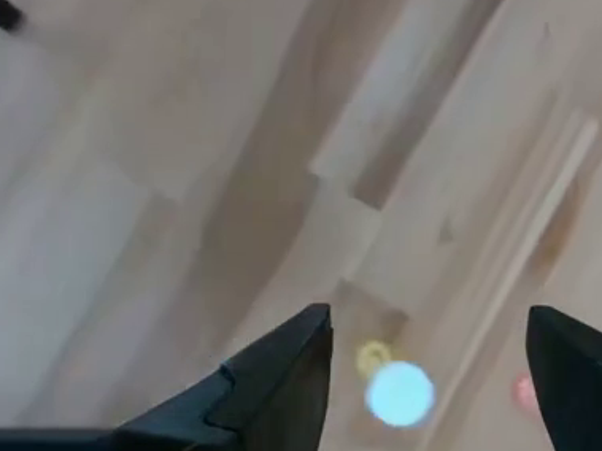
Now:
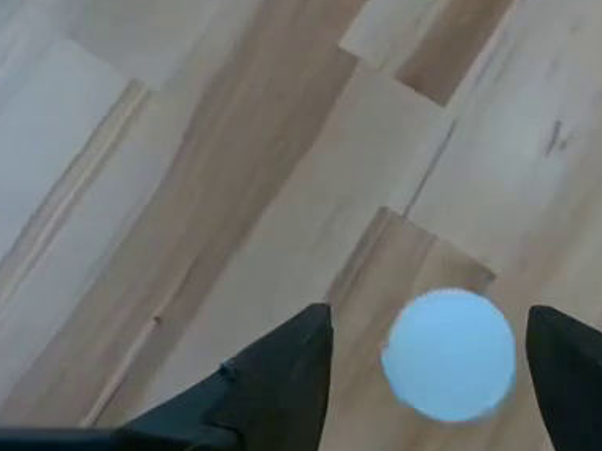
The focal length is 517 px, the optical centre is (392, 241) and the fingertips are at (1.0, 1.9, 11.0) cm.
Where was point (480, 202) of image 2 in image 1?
[400, 273]
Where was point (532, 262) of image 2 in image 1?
[430, 310]
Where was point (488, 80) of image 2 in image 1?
[406, 193]
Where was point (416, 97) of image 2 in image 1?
[361, 205]
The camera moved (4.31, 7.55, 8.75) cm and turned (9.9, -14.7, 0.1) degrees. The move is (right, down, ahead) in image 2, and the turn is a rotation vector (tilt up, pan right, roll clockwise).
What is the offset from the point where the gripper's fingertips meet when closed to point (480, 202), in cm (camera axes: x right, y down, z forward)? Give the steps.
In image 1: (400, 273)
Lens distortion: small
With the camera's turn undone = (400, 273) rotated by (-9.9, 14.7, -0.1) degrees = (539, 368)
Shift in y = 368 − 202 = 166 px
Pixels from centre = 368 − 241 = 127 px
Depth = (focal length × move down − pixels from centre × move ahead) / shift = (517 × 7.55 − 127 × 8.75) / 166 = (3903.35 − 1111.25) / 166 = 2792.1 / 166 = 16.8 cm
Right of the camera = (x − centre x) × depth / focal length = (480 − 392) × 16.8 / 517 = 2.9 cm
Down from the camera = (y − centre y) × depth / focal length = (202 − 241) × 16.8 / 517 = -1.3 cm
Offset = (right, down, depth) − fingertips = (2.9, -1.3, 16.8) − (1.0, 1.9, 11.0) = (1.9, -3.2, 5.8) cm
Would the fingertips close on that exact spot? no
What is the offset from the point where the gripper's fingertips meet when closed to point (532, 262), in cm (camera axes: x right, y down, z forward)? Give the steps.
In image 1: (430, 310)
Lens distortion: small
With the camera's turn undone = (430, 310) rotated by (-9.9, 14.7, -0.1) degrees = (574, 411)
Shift in y = 411 − 262 = 149 px
Pixels from centre = 411 − 241 = 170 px
Depth = (focal length × move down − pixels from centre × move ahead) / shift = (517 × 7.55 − 170 × 8.75) / 149 = (3903.35 − 1487.5) / 149 = 2415.85 / 149 = 16.2 cm
Right of the camera = (x − centre x) × depth / focal length = (532 − 392) × 16.2 / 517 = 4.4 cm
Down from the camera = (y − centre y) × depth / focal length = (262 − 241) × 16.2 / 517 = 0.7 cm
Offset = (right, down, depth) − fingertips = (4.4, 0.7, 16.2) − (1.0, 1.9, 11.0) = (3.4, -1.2, 5.2) cm
Would the fingertips close on that exact spot? no
